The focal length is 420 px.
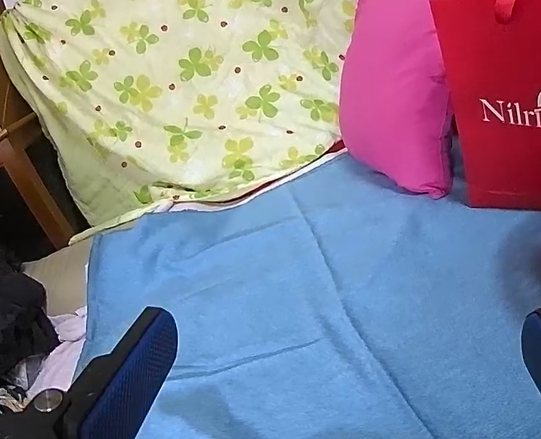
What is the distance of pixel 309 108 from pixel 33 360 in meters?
0.983

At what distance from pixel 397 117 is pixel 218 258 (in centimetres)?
44.5

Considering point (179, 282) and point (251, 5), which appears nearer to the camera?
point (179, 282)

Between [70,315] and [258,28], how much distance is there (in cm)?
94.8

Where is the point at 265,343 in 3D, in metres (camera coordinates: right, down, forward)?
(-0.011, 0.181, 0.597)

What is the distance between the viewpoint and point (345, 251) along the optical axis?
69.3 centimetres

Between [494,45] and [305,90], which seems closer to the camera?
[494,45]

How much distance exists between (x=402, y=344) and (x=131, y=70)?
3.575ft

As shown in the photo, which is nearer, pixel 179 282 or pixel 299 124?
pixel 179 282

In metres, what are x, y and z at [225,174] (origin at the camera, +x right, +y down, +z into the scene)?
(-0.124, -0.122, 1.143)

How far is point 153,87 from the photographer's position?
3.928 ft

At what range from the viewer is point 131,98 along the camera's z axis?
1.194m

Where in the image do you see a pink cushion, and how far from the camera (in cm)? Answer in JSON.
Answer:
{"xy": [396, 96], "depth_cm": 69.2}

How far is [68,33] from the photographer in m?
1.129

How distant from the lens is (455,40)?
18.28 inches

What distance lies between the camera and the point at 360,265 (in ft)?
2.118

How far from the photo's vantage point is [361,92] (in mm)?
790

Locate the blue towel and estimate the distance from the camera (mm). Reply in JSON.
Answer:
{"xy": [334, 325], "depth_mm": 566}

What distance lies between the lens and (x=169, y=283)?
85.7 cm
